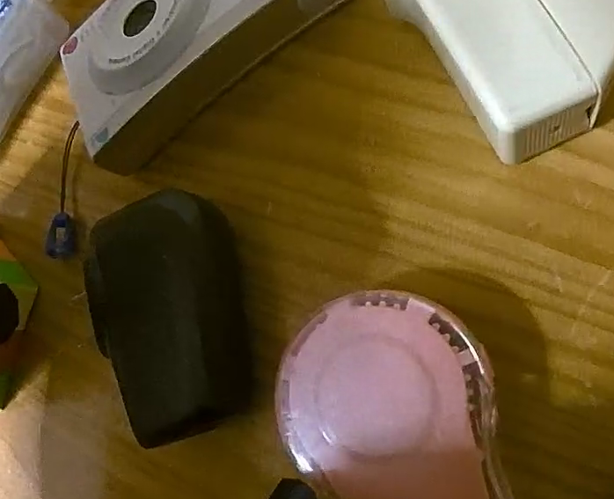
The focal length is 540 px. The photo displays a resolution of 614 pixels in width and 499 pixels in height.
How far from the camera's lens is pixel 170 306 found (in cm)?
12.3

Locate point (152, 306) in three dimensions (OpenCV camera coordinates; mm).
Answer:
(-37, 12, 124)

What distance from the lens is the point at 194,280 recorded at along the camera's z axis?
12.3 cm

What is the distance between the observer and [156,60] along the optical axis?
140mm

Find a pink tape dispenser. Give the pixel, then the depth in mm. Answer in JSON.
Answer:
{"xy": [395, 427], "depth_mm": 104}

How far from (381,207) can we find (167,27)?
78 mm

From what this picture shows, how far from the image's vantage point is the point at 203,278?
0.12m

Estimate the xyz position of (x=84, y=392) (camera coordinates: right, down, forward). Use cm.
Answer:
(-7.4, 4.1, 16.2)

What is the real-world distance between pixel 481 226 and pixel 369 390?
45mm

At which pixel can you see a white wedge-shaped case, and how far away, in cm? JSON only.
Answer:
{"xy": [518, 31], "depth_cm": 10.0}

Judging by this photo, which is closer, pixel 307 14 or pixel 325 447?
pixel 325 447

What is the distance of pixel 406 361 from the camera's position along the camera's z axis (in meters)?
0.10

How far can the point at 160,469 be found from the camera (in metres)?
0.15

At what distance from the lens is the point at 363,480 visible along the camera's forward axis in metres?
0.10

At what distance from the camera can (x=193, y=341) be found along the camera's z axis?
0.12 m

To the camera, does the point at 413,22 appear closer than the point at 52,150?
Yes

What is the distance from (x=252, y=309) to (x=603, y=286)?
0.09m

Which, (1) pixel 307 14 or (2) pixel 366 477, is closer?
(2) pixel 366 477

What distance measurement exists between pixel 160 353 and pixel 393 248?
0.196 ft
